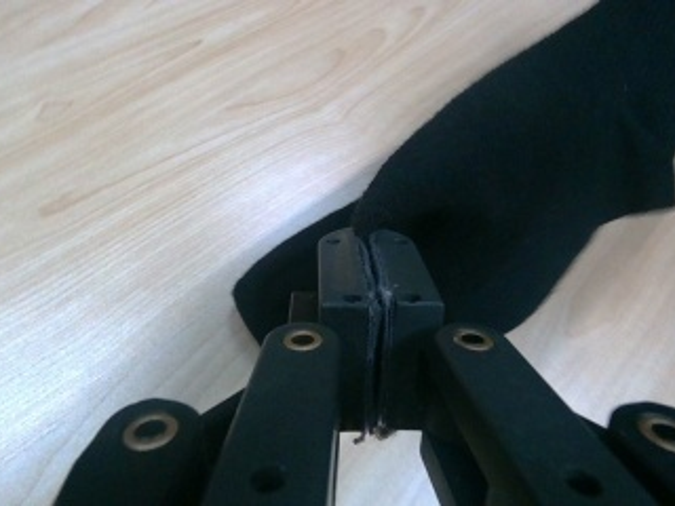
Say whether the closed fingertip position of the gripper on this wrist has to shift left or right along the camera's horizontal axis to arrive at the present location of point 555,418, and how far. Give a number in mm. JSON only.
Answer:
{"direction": "right", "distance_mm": 23}

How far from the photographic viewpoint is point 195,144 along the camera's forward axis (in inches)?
10.02

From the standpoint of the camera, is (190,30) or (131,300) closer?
(131,300)

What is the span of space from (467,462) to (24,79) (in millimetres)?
301

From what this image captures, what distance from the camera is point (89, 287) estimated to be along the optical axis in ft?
0.672

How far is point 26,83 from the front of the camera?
0.829ft

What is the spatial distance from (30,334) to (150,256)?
0.060 meters

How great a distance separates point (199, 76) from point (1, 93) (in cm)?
10.9

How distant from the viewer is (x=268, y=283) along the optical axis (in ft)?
0.663

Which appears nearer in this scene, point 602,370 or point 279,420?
point 279,420

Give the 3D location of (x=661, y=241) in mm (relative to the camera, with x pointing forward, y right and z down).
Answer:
(288, 199, -7)

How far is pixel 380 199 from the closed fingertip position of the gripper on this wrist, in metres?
0.052

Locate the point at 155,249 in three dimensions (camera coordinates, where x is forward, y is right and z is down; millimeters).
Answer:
(220, -89, -2)

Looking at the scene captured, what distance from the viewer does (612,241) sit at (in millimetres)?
280

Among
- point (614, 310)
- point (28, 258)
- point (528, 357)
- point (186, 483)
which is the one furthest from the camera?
point (614, 310)

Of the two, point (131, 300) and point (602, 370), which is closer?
point (131, 300)

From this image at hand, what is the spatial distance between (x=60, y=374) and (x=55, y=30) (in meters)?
0.218

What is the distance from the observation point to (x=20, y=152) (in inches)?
9.09

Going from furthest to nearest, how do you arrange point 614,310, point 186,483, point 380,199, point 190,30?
point 190,30 > point 614,310 > point 380,199 > point 186,483

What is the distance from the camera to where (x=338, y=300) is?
8.5 cm

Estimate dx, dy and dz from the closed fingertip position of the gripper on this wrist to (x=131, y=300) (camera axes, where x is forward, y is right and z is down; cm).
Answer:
(9.2, -9.9, 1.4)

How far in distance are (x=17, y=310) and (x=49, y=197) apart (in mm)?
61

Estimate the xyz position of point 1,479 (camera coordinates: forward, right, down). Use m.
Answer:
(0.164, -0.126, 0.085)

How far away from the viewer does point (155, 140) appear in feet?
0.822

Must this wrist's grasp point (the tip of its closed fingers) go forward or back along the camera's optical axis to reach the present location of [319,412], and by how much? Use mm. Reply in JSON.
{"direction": "back", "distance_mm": 53}

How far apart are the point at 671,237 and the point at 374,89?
8.21 inches

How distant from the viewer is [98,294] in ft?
0.670
